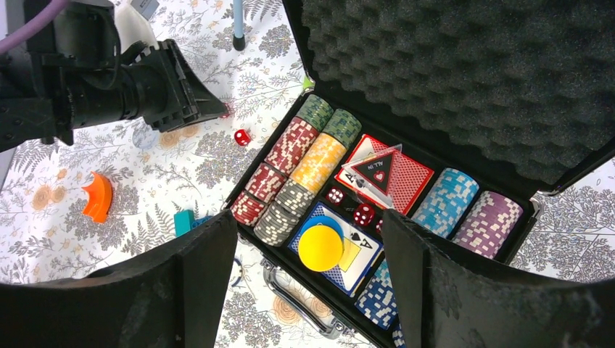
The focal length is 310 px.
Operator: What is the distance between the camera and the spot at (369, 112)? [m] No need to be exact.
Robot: 0.37 m
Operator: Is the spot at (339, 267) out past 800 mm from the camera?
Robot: nope
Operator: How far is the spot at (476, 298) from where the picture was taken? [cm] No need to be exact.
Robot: 6 cm
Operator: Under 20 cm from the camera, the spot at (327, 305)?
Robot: nope
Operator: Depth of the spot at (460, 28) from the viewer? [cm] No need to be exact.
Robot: 22 cm
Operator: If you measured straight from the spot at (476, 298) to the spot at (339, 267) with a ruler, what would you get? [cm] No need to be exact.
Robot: 29 cm
